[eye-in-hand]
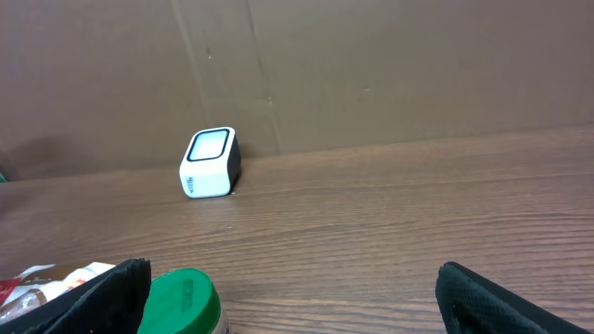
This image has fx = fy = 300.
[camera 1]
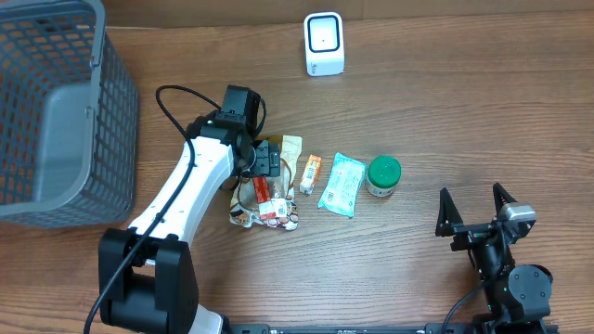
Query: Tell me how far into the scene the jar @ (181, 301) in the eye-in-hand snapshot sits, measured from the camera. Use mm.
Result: 223 mm.
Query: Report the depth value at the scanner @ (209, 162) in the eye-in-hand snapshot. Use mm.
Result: 517 mm.
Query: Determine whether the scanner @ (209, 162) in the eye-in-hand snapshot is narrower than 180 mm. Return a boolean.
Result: True
